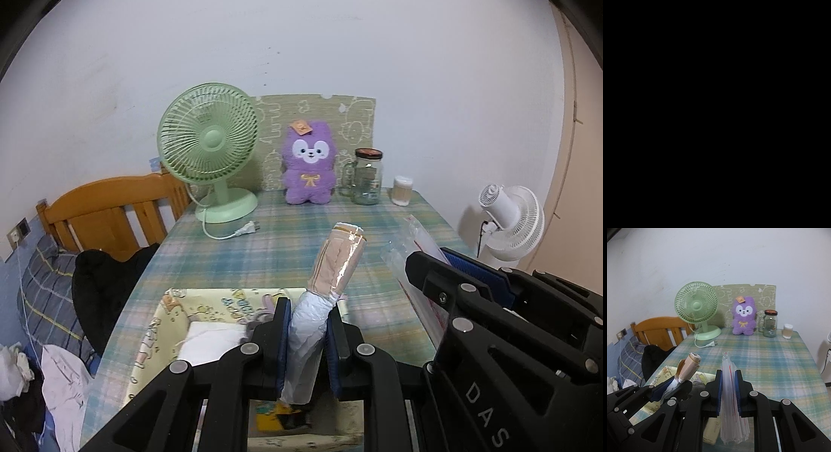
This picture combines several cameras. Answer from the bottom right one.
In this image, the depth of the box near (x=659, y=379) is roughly 26.0 cm.
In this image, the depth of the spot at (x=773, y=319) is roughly 48.7 cm.
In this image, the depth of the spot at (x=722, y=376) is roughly 11.5 cm.
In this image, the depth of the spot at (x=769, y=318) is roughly 49.5 cm.
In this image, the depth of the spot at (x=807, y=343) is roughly 57.9 cm.
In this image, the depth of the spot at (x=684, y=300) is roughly 46.1 cm.
